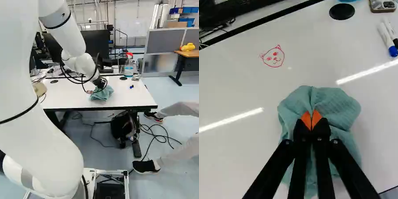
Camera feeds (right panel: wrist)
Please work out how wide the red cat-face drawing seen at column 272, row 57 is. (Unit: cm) Roughly 7.0 cm
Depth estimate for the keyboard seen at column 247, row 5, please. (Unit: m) Roughly 0.422 m
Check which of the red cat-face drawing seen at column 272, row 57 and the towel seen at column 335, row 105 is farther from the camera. The red cat-face drawing
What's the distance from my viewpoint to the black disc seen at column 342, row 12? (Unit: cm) Roughly 37.4 cm
